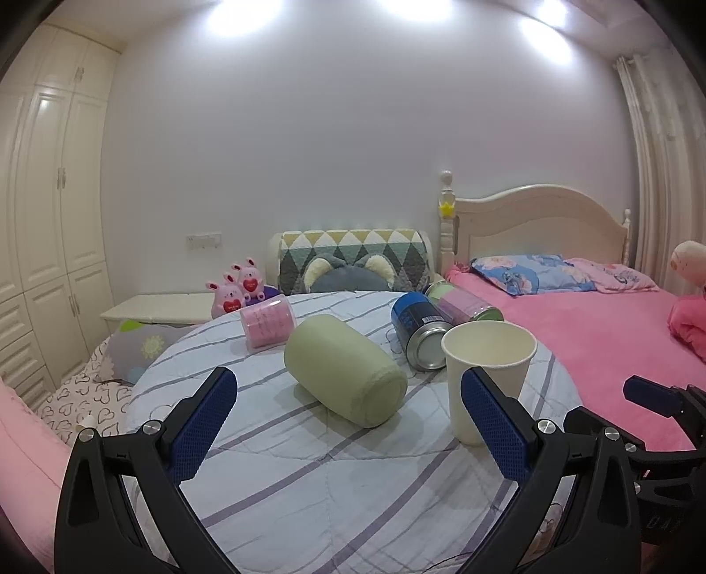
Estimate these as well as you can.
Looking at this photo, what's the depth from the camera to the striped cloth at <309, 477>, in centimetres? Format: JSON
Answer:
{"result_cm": 15.7}
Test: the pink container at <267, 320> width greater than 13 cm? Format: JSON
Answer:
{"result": false}
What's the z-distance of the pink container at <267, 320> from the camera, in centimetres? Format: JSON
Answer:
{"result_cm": 34.2}
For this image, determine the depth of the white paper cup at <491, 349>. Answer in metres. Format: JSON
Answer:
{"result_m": 0.198}
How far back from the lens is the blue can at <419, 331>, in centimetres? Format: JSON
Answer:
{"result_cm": 27.8}
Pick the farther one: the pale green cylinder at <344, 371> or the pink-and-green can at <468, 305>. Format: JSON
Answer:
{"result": "pink-and-green can"}
